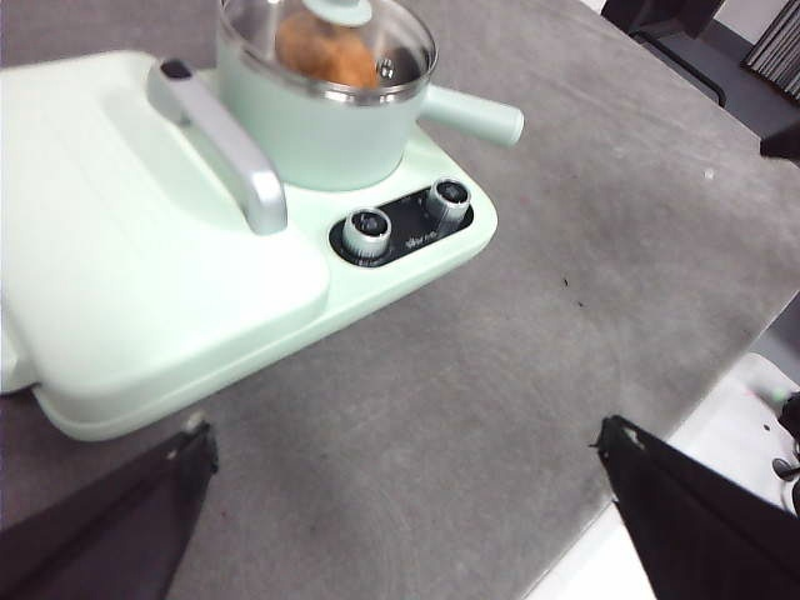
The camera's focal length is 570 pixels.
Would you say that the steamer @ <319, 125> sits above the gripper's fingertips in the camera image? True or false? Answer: true
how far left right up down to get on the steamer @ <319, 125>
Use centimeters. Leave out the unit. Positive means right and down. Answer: [-6.1, -4.8]
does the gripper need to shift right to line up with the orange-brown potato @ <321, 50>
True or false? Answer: false
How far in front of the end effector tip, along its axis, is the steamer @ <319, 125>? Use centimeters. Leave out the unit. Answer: 29.1
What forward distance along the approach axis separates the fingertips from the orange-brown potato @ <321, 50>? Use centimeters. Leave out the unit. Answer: 31.9
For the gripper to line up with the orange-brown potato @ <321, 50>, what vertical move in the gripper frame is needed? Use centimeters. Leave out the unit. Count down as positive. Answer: -9.5
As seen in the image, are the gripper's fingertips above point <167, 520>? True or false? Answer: true
